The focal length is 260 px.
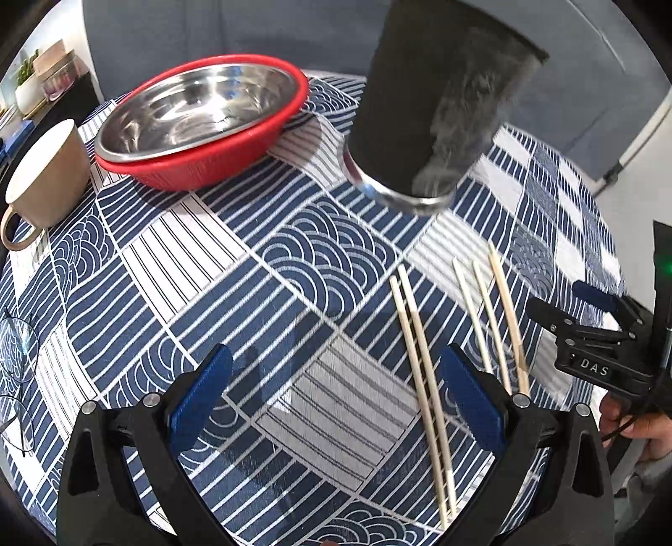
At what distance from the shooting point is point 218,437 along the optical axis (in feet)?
0.369

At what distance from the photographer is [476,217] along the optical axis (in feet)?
0.703

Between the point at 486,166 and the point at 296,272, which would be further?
the point at 486,166

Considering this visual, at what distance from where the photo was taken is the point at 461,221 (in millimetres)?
207

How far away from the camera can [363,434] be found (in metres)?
0.128

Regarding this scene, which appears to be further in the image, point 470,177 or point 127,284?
point 470,177

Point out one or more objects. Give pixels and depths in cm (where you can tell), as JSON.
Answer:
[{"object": "beige mug", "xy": [46, 172]}, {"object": "steel bowl", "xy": [198, 105], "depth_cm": 18.0}, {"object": "tall dark utensil holder", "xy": [437, 101], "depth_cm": 11.1}, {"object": "red basin", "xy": [210, 168], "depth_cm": 13.9}]

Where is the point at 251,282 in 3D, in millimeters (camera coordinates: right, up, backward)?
(-51, -5, -153)

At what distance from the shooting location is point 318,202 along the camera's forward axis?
185 millimetres

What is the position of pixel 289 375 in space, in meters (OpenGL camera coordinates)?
(-0.026, -0.056, -0.135)

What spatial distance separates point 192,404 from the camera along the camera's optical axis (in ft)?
0.227

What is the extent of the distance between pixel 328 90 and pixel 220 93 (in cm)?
13.5

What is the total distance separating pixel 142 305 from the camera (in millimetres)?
132

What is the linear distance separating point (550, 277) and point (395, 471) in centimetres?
24.5

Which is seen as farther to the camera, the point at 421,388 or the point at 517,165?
the point at 517,165

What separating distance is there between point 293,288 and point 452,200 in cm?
16.1

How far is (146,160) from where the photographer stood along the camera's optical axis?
10.7 cm

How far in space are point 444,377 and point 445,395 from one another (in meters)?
0.058
